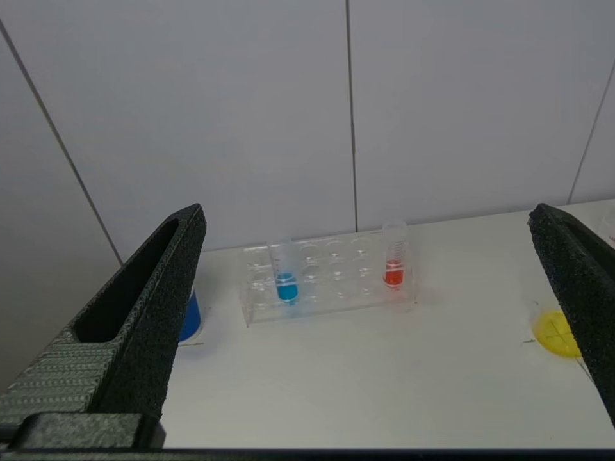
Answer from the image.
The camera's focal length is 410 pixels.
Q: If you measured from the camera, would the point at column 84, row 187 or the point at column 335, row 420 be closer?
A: the point at column 335, row 420
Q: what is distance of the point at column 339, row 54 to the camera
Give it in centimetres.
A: around 53.8 cm
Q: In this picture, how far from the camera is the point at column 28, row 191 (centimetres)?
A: around 64.9 cm
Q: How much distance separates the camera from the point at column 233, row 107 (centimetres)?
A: around 57.5 cm
